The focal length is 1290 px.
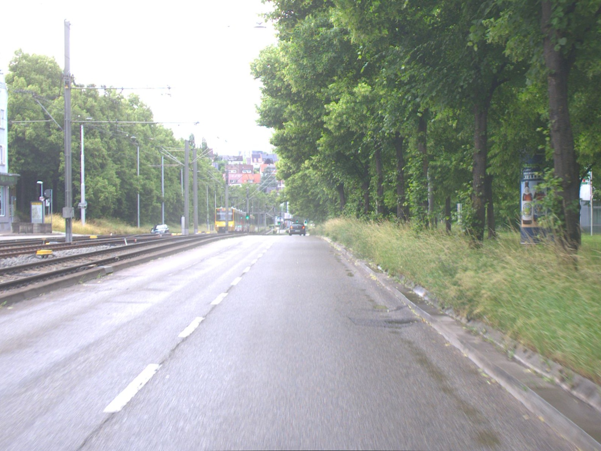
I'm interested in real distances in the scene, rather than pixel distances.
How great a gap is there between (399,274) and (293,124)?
29.5 m

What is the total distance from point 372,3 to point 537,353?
364 inches

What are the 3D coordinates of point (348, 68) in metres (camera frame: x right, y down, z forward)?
(1.06, -3.45, 28.62)

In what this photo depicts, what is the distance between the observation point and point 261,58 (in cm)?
4595

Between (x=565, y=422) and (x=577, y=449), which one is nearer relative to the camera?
(x=577, y=449)

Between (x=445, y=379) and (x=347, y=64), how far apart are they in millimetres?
17027

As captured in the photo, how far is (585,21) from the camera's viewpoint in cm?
1621

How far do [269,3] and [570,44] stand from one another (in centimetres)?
531

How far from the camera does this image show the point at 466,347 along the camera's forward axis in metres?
14.6

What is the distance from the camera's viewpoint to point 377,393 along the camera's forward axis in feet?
36.8

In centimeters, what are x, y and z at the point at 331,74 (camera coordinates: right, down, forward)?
(70, -336, 2892)

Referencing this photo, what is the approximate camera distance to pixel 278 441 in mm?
8806

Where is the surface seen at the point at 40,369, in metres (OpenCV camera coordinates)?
(-2.52, 1.38, 12.50)

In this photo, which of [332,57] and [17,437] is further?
[332,57]

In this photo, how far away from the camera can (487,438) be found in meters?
9.14

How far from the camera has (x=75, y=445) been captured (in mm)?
8501

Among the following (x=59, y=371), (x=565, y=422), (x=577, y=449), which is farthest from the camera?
(x=59, y=371)

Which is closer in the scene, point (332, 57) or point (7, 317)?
point (7, 317)

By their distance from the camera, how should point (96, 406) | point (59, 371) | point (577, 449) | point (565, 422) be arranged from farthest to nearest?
point (59, 371) → point (96, 406) → point (565, 422) → point (577, 449)

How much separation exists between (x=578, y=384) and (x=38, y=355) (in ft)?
20.3

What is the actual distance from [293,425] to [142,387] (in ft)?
7.44

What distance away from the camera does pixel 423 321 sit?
19100 mm

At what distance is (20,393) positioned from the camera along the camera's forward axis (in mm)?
10975
